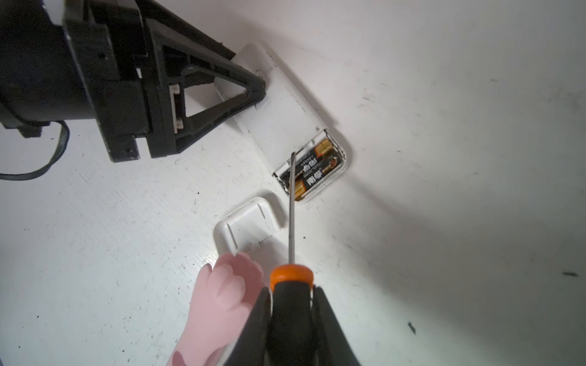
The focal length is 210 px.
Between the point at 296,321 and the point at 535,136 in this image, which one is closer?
the point at 296,321

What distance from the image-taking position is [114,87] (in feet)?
0.324

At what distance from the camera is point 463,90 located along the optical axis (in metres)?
0.139

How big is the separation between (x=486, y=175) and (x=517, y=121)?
0.120 ft

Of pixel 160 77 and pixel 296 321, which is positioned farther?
pixel 160 77

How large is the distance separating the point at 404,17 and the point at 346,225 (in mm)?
154

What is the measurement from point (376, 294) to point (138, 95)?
0.178m

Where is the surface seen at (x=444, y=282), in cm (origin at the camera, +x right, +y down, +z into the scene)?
(9.4, 5.9, 12.7)

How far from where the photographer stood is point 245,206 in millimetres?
165

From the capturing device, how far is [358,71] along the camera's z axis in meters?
0.160

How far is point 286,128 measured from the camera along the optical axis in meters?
0.154

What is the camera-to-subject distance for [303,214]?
0.157m

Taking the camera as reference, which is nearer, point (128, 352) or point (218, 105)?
point (218, 105)

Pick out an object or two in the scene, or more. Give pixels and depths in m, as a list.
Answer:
- screwdriver (291, 276): 0.079 m

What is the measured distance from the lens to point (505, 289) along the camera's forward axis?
0.118 metres

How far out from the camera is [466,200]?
0.424ft

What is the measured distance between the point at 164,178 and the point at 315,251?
6.17 inches

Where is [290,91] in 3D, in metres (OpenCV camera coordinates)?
(-0.002, -0.063, 0.157)
